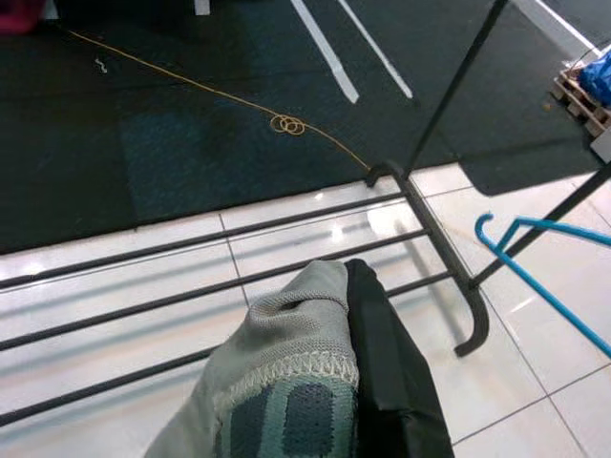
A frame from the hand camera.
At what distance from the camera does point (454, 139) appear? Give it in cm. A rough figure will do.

117 cm

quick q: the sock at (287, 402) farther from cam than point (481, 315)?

no

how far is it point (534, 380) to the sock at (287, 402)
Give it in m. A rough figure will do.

0.95 m

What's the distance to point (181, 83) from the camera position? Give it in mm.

1071 mm

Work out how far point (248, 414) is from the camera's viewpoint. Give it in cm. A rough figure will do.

7 cm

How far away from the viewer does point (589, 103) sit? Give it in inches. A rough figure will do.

53 in

